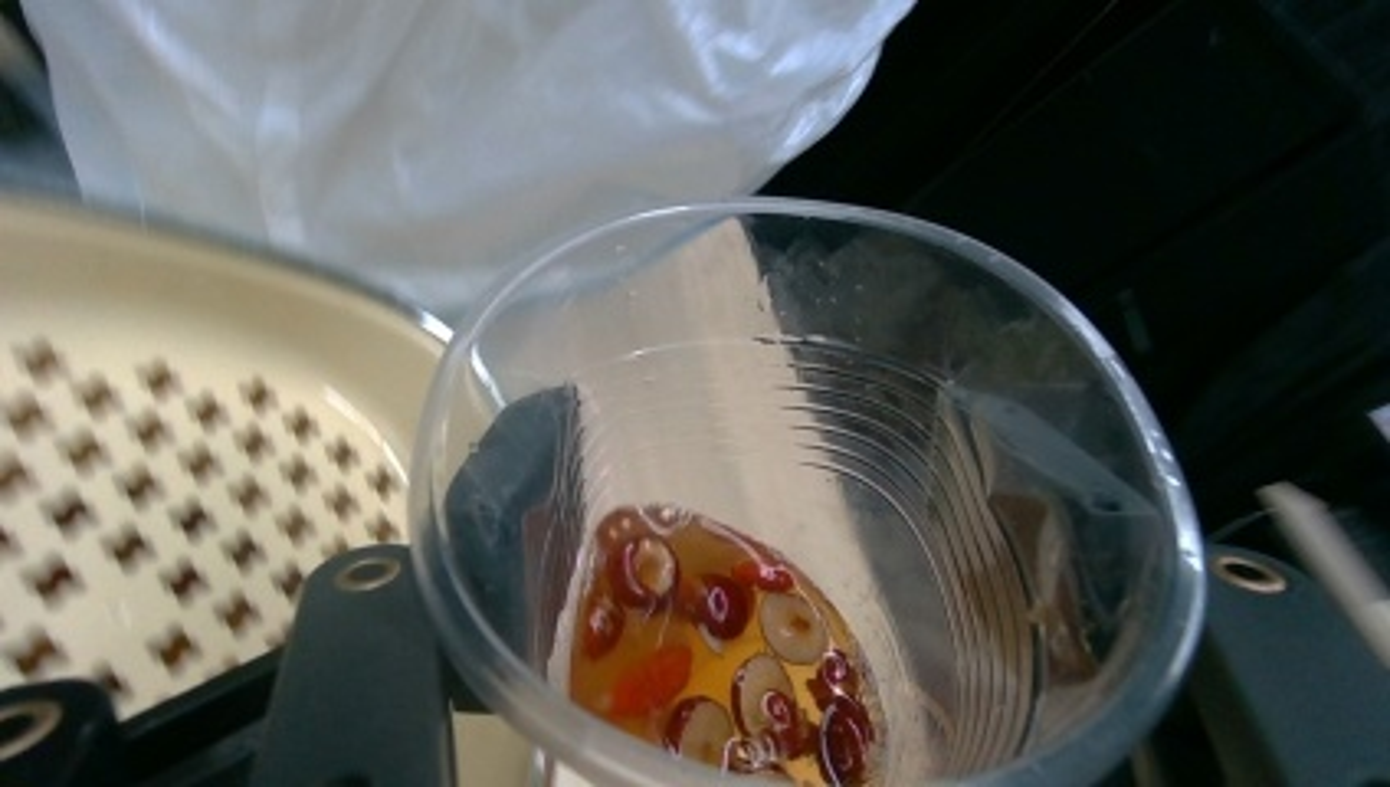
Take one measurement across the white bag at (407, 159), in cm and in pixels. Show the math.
Real size ≈ 21.5 cm
Edges: (73, 159), (788, 159)
Apparent size = 788 - 73 = 715 px
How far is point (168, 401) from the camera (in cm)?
14.8
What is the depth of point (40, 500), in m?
0.126
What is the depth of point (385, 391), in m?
0.173
